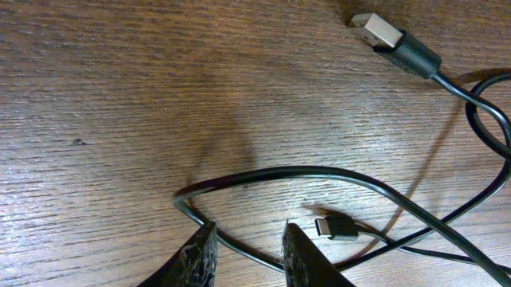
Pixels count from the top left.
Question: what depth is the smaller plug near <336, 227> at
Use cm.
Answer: 12.3cm

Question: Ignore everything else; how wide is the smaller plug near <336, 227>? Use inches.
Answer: 0.4in

